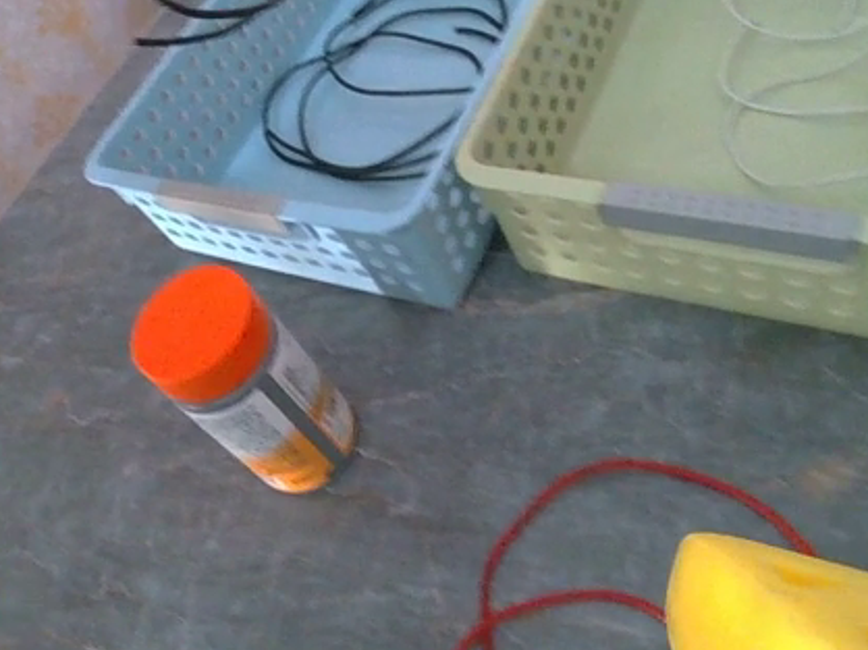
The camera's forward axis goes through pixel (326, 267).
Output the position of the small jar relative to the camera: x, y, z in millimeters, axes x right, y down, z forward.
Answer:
(-42, 28, 294)
